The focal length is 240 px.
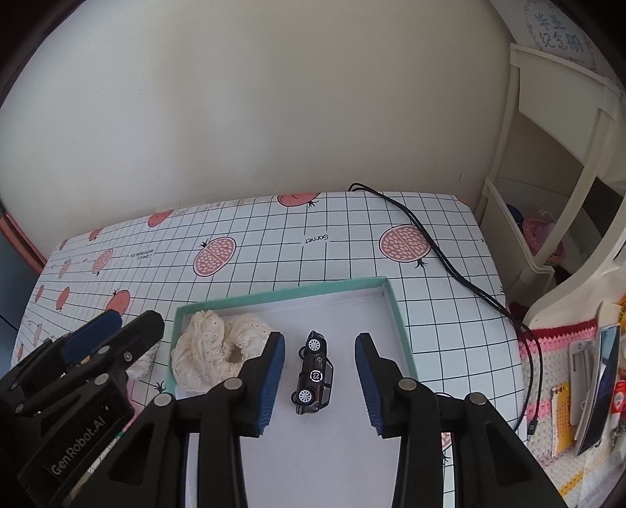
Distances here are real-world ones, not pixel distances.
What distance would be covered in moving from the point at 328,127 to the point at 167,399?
402 millimetres

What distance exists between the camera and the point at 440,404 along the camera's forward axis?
0.07 metres

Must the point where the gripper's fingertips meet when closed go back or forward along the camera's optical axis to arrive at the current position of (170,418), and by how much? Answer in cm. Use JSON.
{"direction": "back", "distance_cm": 7.4}

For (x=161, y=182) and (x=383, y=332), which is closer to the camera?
(x=383, y=332)

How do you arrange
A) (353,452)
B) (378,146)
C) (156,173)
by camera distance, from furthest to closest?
(156,173) > (378,146) > (353,452)

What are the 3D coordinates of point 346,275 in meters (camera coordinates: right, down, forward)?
(0.033, 0.000, 0.269)

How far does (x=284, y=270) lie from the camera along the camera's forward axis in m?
0.28

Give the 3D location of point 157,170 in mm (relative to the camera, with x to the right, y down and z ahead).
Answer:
(-343, -225, 397)

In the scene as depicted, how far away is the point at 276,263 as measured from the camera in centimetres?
29.1

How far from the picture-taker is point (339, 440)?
6.64 inches

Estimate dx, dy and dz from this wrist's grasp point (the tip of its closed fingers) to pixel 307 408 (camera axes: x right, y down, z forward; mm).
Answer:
(-8, 66, 35)

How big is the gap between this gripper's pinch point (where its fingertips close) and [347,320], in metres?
0.11

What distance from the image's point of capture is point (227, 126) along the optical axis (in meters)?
0.34

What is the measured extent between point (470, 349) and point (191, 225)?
431 millimetres

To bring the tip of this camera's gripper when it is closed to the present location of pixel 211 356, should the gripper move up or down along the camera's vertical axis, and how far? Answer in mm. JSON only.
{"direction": "down", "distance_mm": 33}

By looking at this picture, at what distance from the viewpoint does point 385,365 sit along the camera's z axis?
8.7cm

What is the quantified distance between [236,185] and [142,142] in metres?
0.24

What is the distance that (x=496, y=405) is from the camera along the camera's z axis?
0.525 ft

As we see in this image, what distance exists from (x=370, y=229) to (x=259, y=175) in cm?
24.8

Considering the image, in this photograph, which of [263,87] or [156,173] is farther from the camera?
[156,173]

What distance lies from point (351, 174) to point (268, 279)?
0.831 ft

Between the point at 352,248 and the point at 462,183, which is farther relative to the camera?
the point at 462,183

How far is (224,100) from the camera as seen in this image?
296mm

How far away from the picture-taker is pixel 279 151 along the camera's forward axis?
379 millimetres

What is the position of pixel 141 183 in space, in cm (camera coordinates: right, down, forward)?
(-40.9, -21.4, 42.0)

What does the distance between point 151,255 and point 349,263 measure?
1.065ft

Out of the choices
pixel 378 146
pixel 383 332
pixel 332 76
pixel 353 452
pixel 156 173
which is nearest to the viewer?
pixel 353 452
